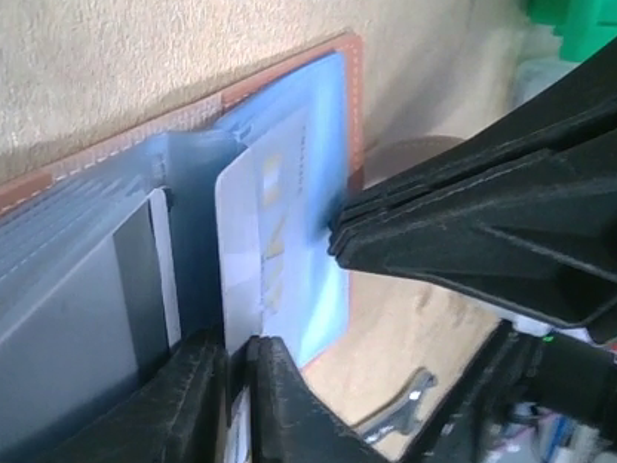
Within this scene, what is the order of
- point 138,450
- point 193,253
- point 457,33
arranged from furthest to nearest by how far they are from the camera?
point 457,33
point 193,253
point 138,450

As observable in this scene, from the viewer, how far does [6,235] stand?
0.098 meters

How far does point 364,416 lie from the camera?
0.286 m

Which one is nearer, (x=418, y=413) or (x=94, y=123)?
(x=94, y=123)

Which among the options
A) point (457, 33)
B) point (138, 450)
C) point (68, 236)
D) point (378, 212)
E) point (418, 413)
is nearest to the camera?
point (138, 450)

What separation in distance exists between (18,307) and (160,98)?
0.056 m

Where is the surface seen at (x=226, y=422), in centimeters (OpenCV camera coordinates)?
(-1.7, 4.0, 13.2)

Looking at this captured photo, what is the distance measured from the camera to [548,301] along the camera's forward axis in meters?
0.196

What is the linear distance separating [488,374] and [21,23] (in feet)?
1.354

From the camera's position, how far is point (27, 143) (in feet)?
0.341

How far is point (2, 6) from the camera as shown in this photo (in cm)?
9.3

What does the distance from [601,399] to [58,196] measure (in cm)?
47.3

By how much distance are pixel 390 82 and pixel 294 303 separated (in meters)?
0.079

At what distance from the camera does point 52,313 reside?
0.090 metres

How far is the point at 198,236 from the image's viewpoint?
0.131 m

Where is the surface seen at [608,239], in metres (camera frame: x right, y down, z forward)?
(0.085, 0.002, 0.186)

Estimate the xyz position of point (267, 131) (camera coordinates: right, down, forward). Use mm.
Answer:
(-9, -22, 144)

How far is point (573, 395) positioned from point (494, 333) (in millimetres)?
103

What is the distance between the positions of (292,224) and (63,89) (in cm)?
7.2

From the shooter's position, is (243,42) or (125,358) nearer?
(125,358)

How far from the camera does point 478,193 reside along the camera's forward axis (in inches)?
6.60

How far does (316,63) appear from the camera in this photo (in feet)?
0.536
